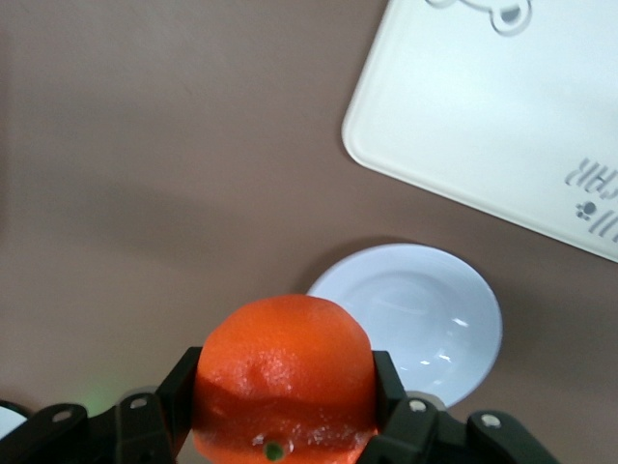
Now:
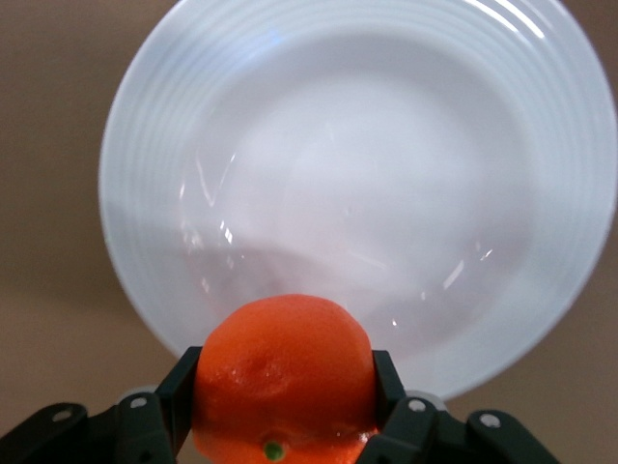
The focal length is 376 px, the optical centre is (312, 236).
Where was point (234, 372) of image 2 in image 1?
moved
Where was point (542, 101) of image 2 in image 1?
[463, 282]
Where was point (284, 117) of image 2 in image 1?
[363, 294]
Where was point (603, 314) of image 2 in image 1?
[523, 358]
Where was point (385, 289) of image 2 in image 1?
[414, 356]
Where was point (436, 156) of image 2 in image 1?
[427, 300]
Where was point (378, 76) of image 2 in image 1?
[398, 275]
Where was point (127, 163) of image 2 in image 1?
hidden
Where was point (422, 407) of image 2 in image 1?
on the gripper
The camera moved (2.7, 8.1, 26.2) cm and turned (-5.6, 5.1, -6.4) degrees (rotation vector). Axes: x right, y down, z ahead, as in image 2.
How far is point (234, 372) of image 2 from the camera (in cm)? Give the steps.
Same point in image 1: it moved, so can't triangulate
Depth ≈ 12.2 cm
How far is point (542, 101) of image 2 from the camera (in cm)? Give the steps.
Same point in image 1: (463, 282)
Lens distortion: small
With the camera's turn undone = (463, 282) rotated by (5.6, -5.1, 6.4) degrees = (421, 258)
Parallax in y = 258 − 101 = 157 px
Pixels from centre = 258 − 236 = 22 px
Depth = (focal length × move down − pixels from centre × move ahead) / parallax = (376 × 8.1 − 22 × 26.2) / 157 = (3045.6 − 576.4) / 157 = 2469.2 / 157 = 15.7 cm
